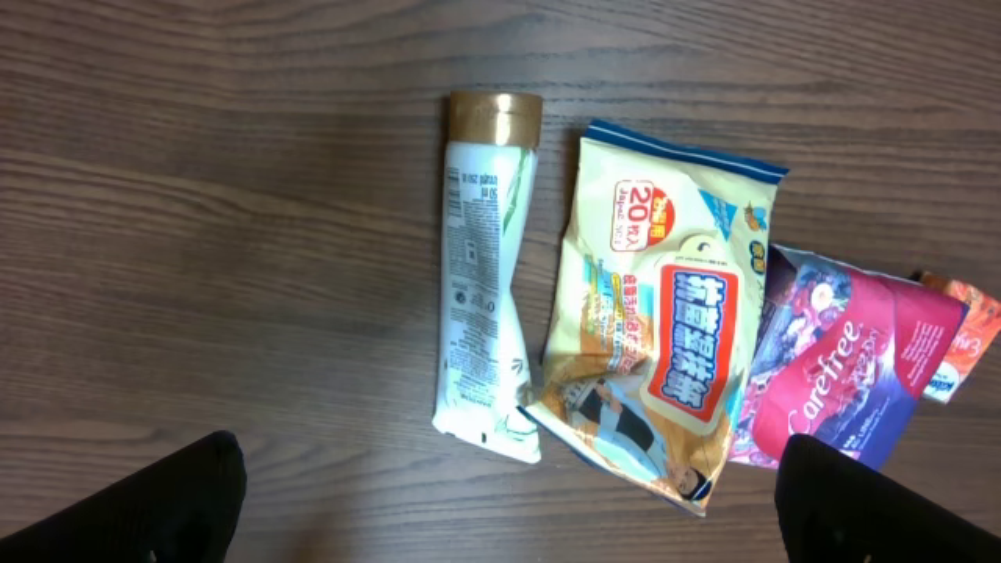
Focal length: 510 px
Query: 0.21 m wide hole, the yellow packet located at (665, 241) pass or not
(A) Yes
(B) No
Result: A
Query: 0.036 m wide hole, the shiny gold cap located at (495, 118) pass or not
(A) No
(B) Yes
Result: B
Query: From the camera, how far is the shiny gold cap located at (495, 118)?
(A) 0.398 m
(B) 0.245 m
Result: B
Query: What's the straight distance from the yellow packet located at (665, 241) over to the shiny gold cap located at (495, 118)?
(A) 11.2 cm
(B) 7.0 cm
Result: A
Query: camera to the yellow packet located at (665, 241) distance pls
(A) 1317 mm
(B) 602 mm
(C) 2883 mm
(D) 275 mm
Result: D
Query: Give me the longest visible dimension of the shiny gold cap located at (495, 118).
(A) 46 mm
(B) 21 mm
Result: A
